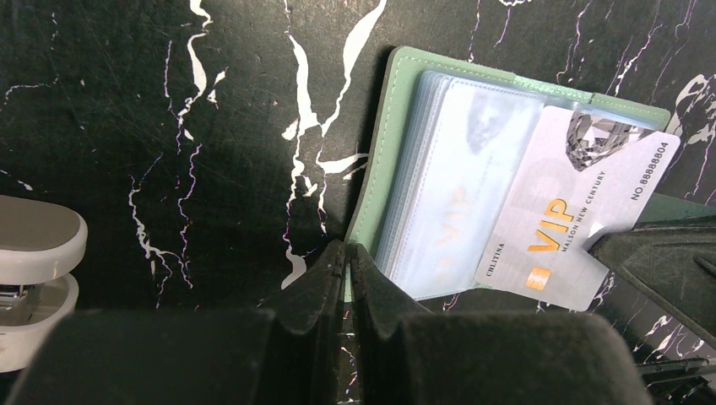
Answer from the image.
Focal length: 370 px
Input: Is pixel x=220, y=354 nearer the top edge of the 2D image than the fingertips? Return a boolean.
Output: false
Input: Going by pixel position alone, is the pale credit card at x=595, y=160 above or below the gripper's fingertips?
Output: above
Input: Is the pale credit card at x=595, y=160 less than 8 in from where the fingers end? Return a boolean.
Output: true
